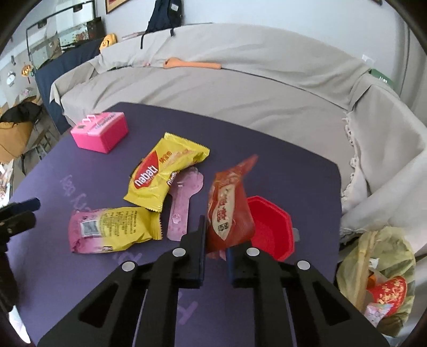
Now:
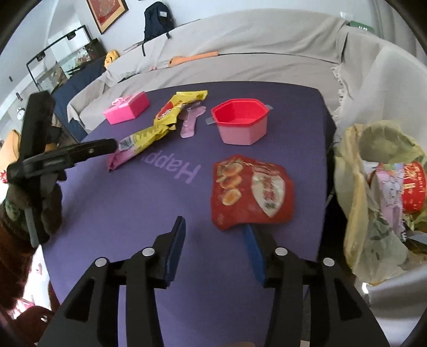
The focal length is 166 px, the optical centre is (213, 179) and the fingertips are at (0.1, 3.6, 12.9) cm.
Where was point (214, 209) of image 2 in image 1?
out of view
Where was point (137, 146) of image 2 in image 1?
[107, 245]
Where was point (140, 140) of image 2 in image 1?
[110, 238]
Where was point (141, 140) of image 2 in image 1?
[111, 238]
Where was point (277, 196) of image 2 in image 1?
out of view
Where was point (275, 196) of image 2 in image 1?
out of view
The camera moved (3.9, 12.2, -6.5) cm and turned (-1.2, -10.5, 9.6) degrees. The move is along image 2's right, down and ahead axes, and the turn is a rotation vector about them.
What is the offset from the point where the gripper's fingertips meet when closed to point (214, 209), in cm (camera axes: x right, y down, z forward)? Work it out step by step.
Match in image 1: out of view, so can't triangulate
Depth by eye ≈ 13.2 cm
Right of the camera = (x - centre x) * depth / focal length = (214 - 213) * 13.2 / 166 = 0.1 cm
Down from the camera = (y - centre y) * depth / focal length = (209 - 179) * 13.2 / 166 = 2.4 cm
Offset = (right, down, depth) - fingertips = (0.1, 2.4, 13.2) - (0.1, 3.6, 12.9) = (0.0, -1.2, 0.3) cm
Is that point where the fingertips would close? maybe
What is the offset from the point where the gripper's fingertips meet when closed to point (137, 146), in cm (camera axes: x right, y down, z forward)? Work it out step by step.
Match in image 1: (107, 245)
Lens distortion: too large to triangulate
Depth by eye ≈ 21.2 cm
Right of the camera ≈ -10.7 cm
Down from the camera ≈ -4.6 cm
Offset = (right, down, depth) - fingertips = (-10.7, -4.6, 21.2) - (0.1, 3.6, 12.9) = (-10.8, -8.2, 8.3) cm
Is that point where the fingertips would close? no
